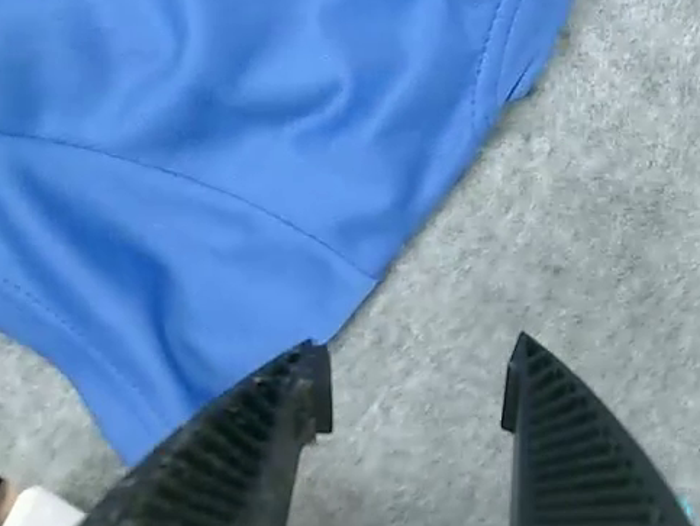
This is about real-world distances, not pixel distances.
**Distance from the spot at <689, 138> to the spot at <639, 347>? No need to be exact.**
Straight-line distance, the spot at <639, 347> to the spot at <689, 138>: 81 mm.

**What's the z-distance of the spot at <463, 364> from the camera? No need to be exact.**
In this image, the depth of the spot at <463, 364> is roughly 238 mm.

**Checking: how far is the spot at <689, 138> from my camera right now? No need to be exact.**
The z-distance from the camera to the spot at <689, 138> is 241 mm.

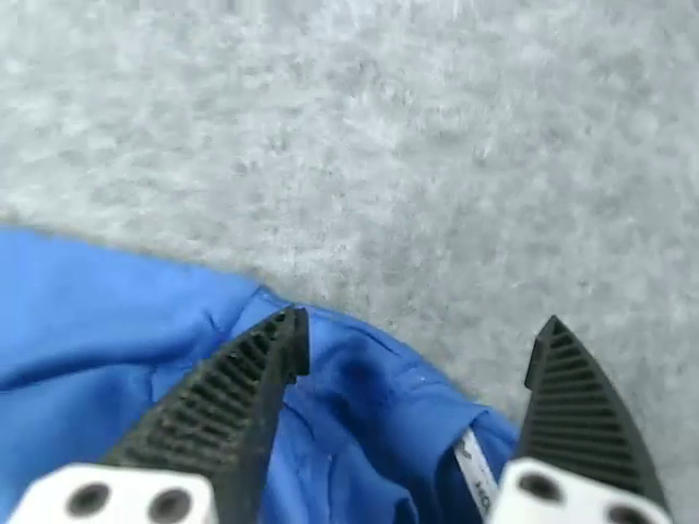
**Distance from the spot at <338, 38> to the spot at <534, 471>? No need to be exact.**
Straight-line distance, the spot at <534, 471> to the spot at <338, 38>: 121 mm.

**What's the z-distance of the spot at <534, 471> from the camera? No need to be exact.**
In this image, the depth of the spot at <534, 471> is roughly 77 mm.

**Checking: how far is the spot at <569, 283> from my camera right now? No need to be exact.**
The z-distance from the camera to the spot at <569, 283> is 153 mm.

